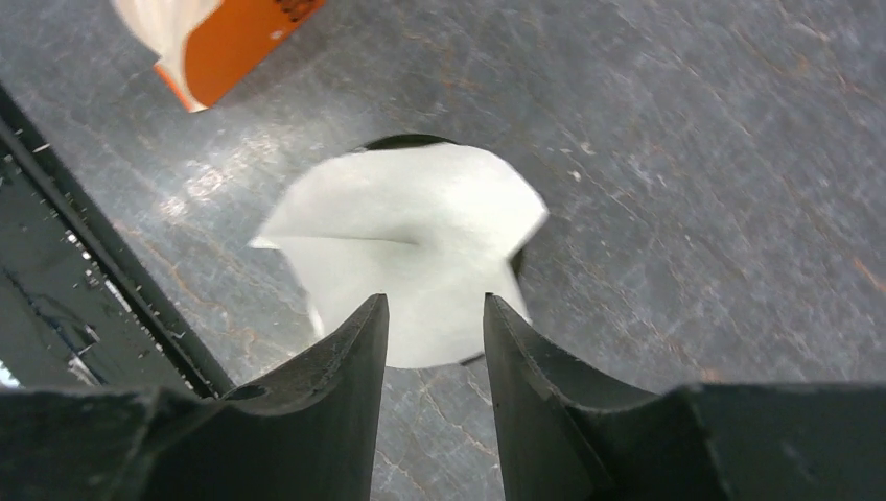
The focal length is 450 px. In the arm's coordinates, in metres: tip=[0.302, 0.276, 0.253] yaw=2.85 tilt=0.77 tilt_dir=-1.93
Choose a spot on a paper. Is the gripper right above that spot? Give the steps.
Paper: pixel (404, 223)
Where the gripper would land: (429, 281)
Offset right in the image ≈ -0.010 m
Offset up in the image ≈ 0.025 m
Image right, in the arm's axes = (cos(yaw), sin(yaw)) = (cos(2.85), sin(2.85)) = (-0.958, 0.287)
Image up, in the arm's axes = (-sin(yaw), cos(yaw)) = (-0.287, -0.958)
Move = offset right × image right + offset up × image up = -0.010 × (-0.958, 0.287) + 0.025 × (-0.287, -0.958) = (0.002, -0.027) m
New position = tip + move = (0.302, 0.276) + (0.002, -0.027) = (0.304, 0.249) m
Length of the move = √(0.002² + (-0.027)²) = 0.027 m
Lined up (within 0.02 m)? 0.027 ≥ 0.02, so no
